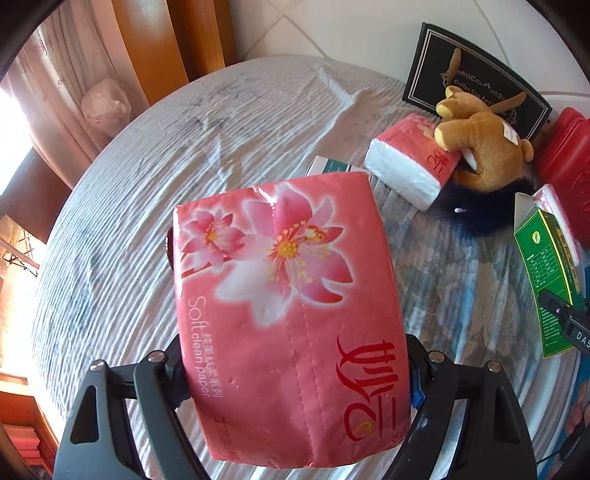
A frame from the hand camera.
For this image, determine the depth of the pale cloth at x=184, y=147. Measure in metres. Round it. Estimated at 0.27 metres.
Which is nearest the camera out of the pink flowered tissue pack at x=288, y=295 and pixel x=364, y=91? The pink flowered tissue pack at x=288, y=295, I think.
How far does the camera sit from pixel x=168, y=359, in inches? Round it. About 3 inches.
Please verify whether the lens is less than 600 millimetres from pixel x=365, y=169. Yes.
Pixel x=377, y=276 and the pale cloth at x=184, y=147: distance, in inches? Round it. It comes to 12 inches.
